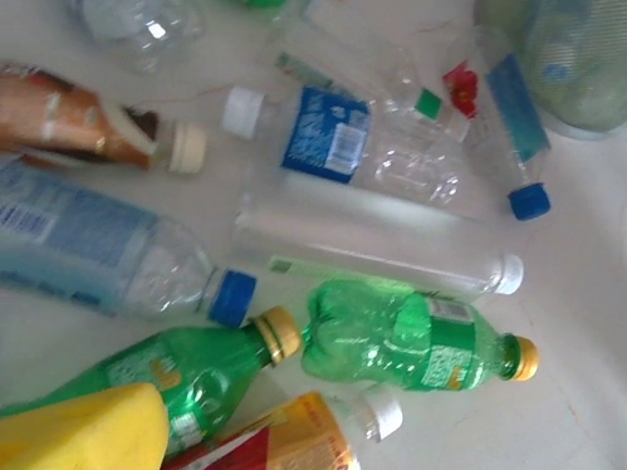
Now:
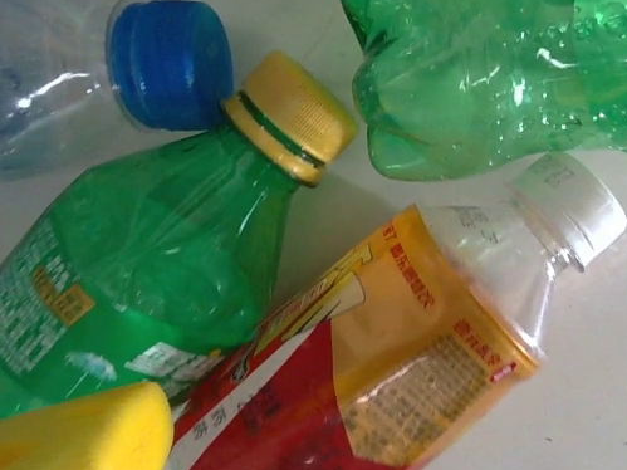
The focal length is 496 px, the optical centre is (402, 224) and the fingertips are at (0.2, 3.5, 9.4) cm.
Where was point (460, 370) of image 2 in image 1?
[325, 461]
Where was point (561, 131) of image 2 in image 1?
[383, 370]
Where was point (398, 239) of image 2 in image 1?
[307, 400]
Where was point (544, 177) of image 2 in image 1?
[373, 391]
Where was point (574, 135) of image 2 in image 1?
[387, 373]
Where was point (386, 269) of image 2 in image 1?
[300, 410]
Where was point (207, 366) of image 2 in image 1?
[196, 440]
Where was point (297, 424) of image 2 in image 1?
out of view
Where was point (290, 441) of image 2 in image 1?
out of view
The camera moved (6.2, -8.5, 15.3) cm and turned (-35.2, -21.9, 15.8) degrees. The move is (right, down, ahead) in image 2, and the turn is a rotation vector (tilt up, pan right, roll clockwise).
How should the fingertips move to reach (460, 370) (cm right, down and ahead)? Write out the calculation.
Same point in image 1: (325, 461)
Lens distortion: small
With the camera's turn undone = (325, 461) rotated by (35.2, 21.9, -15.8) degrees = (542, 126)
Shift in y = 126 - 370 = -244 px
Pixels from centre = 126 - 224 = -98 px
Depth = (focal length · move down - pixels from centre · move ahead) / shift = (496 · (-8.5) - (-98) · 15.3) / (-244) = (-4216 - (-1499.4)) / (-244) = -2716.6 / (-244) = 11.1 cm
Right of the camera = (x - centre x) · depth / focal length = (460 - 402) · 11.1 / 496 = 1.3 cm
Down from the camera = (y - centre y) · depth / focal length = (370 - 224) · 11.1 / 496 = 3.3 cm
Offset = (right, down, depth) - fingertips = (1.3, 3.3, 11.1) - (0.2, 3.5, 9.4) = (1.1, -0.2, 1.7) cm
If I closed now, would that point be between the fingertips? no
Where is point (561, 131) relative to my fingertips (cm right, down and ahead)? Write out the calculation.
Same point in image 1: (383, 370)
Lens distortion: small
With the camera's turn undone = (383, 370) rotated by (35.2, 21.9, -15.8) degrees = (584, 24)
Shift in y = 24 - 131 = -107 px
Pixels from centre = 24 - 224 = -200 px
Depth = (focal length · move down - pixels from centre · move ahead) / shift = (496 · (-8.5) - (-200) · 15.3) / (-107) = (-4216 - (-3060)) / (-107) = -1156 / (-107) = 10.8 cm
Right of the camera = (x - centre x) · depth / focal length = (561 - 402) · 10.8 / 496 = 3.5 cm
Down from the camera = (y - centre y) · depth / focal length = (131 - 224) · 10.8 / 496 = -2.0 cm
Offset = (right, down, depth) - fingertips = (3.5, -2.0, 10.8) - (0.2, 3.5, 9.4) = (3.3, -5.5, 1.4) cm
If I closed now, would that point be between the fingertips? no
